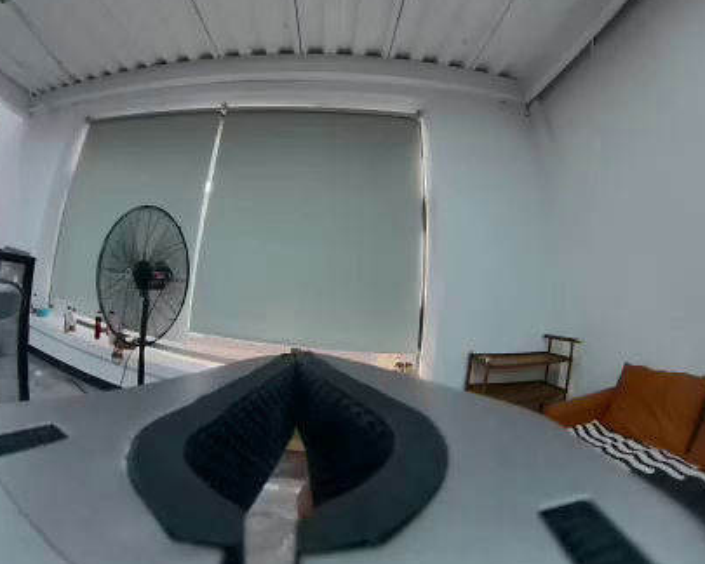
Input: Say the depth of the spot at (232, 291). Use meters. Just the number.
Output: 1.82
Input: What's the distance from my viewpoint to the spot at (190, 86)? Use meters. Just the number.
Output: 1.57
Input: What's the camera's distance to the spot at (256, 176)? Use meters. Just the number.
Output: 1.84
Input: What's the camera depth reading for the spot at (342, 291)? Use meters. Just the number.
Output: 1.92
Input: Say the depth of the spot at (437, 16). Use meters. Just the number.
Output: 1.25
